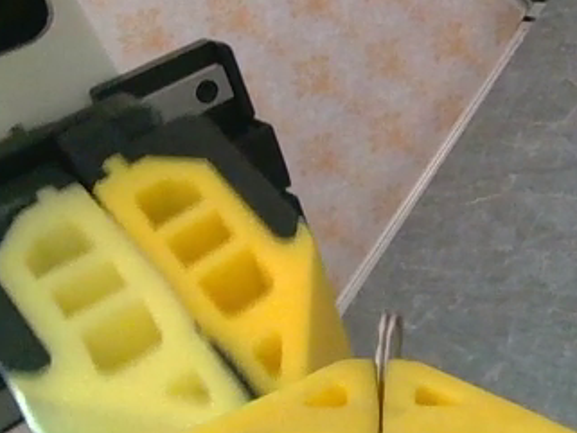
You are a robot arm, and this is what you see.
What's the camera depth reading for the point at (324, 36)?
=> 31.8 inches
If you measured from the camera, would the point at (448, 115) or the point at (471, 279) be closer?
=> the point at (471, 279)
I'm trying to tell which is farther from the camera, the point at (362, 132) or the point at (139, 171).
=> the point at (362, 132)
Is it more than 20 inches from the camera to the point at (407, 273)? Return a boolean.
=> true
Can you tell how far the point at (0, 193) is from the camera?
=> 5.7 inches
